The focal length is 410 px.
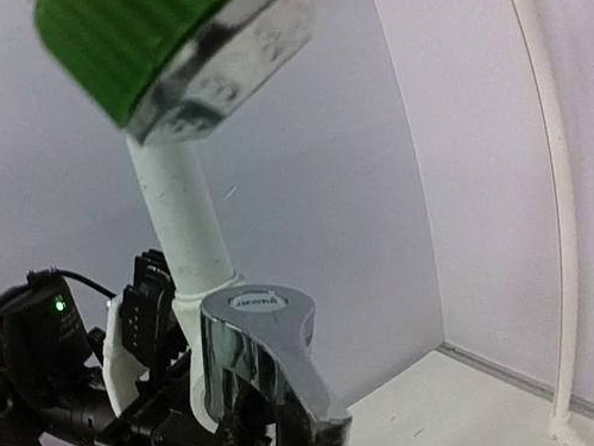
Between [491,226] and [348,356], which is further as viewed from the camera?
[348,356]

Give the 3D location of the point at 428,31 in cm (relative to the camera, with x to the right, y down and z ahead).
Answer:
(23.5, -33.1, 64.0)

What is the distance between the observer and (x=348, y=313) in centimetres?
73.4

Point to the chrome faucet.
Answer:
(267, 346)

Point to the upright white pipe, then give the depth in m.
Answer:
(177, 214), 0.143 m

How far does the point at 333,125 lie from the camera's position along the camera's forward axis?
0.691 metres

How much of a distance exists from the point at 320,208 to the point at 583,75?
1.518ft

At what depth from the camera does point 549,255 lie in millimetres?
567

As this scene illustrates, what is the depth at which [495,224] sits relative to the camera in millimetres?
655

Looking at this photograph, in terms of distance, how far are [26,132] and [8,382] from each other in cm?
37.8

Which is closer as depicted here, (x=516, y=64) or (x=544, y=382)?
(x=516, y=64)

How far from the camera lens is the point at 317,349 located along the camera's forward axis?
70.9 centimetres

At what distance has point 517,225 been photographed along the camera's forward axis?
2.012 feet

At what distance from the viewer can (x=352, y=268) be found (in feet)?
2.395

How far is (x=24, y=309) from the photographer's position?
0.628ft

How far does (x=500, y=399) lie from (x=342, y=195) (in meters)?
0.463

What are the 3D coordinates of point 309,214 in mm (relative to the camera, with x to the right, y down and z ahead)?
(21, -14, 681)

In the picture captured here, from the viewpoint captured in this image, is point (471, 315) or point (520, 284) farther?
point (471, 315)

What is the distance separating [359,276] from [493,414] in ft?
1.148
